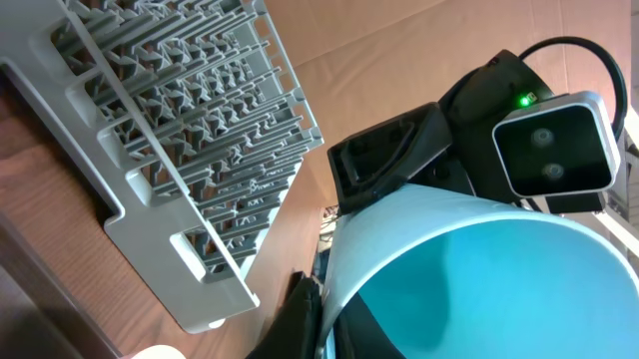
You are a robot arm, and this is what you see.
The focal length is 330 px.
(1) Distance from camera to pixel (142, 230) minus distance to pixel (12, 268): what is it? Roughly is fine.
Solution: 7 cm.
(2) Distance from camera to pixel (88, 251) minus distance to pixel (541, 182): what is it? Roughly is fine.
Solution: 13 cm.
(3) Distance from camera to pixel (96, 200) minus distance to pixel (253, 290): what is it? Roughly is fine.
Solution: -20 cm.
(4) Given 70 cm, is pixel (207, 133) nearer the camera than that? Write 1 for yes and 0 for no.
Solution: 1
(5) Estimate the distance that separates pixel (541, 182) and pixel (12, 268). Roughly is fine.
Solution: 35 cm.
